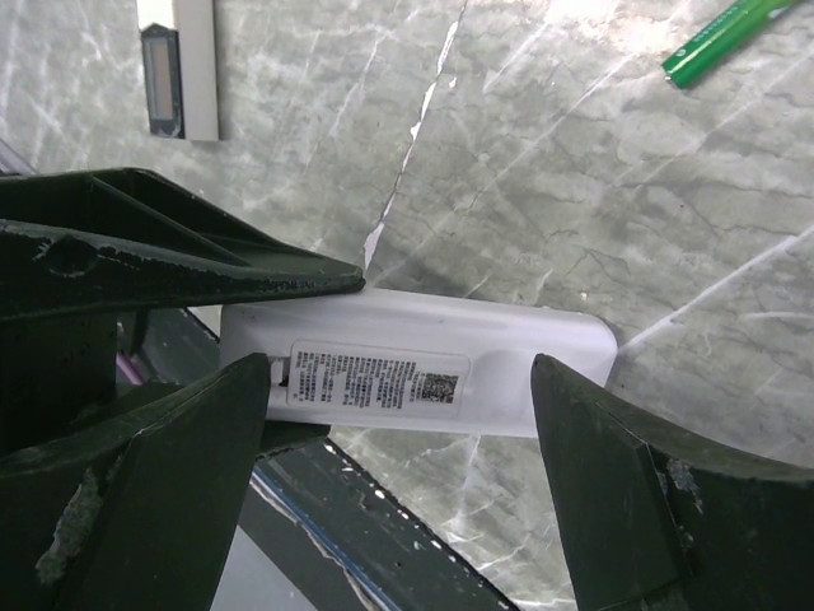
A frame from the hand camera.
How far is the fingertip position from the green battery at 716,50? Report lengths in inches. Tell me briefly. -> The distance separating the green battery at 716,50 from the fingertips is 5.1 inches.
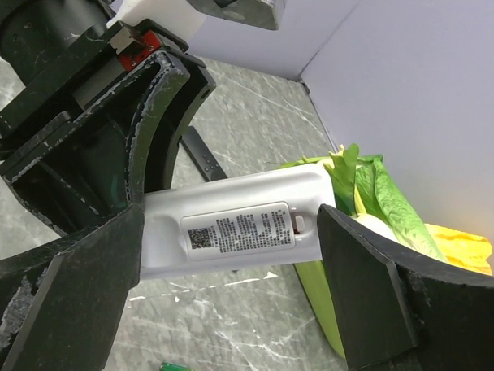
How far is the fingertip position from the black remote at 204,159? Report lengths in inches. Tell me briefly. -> The distance separating the black remote at 204,159 from the fingertips is 16.4 inches.
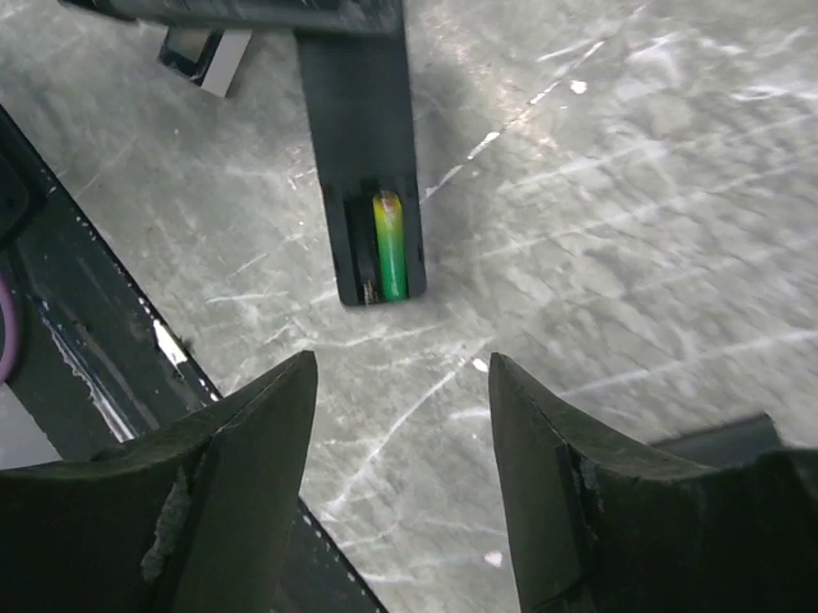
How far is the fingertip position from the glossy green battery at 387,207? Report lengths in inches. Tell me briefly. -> The distance separating the glossy green battery at 387,207 from the fingertips is 2.7 inches.
